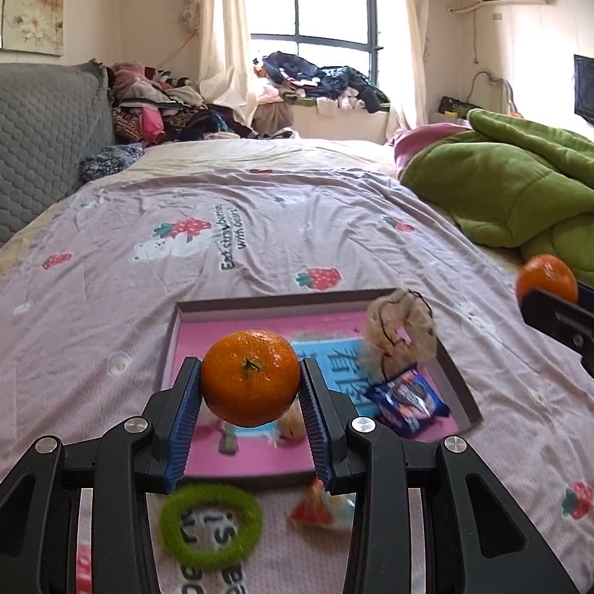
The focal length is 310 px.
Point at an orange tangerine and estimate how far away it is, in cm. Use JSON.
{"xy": [251, 377], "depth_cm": 10.2}
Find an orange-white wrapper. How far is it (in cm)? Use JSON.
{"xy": [321, 511], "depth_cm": 16.6}
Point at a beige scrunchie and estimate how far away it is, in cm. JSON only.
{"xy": [401, 331], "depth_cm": 31.1}
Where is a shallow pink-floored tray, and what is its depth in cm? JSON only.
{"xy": [178, 328], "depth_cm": 37.2}
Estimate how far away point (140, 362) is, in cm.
33.1
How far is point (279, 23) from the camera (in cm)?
241.4
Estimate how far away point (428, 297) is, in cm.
41.6
